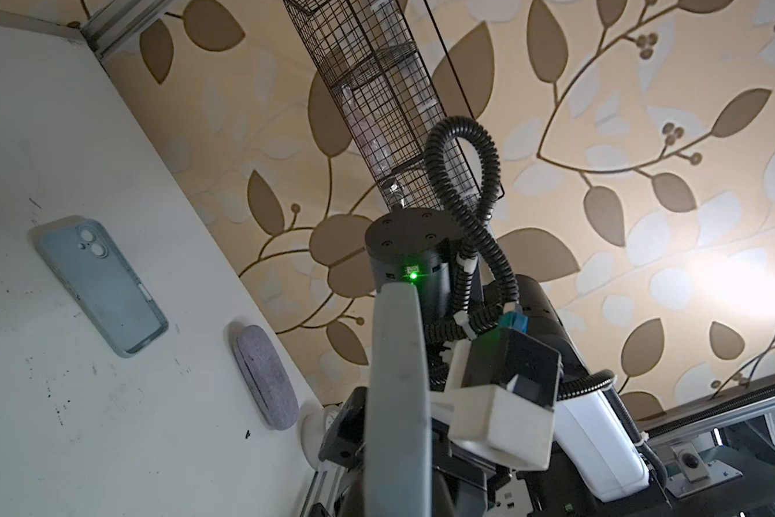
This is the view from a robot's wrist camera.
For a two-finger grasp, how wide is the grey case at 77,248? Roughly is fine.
74 millimetres
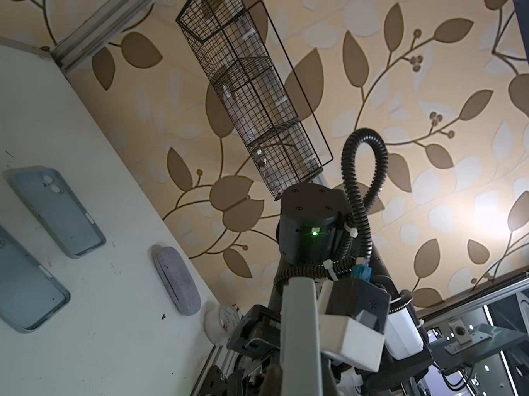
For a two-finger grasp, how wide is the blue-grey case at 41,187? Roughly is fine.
73 millimetres
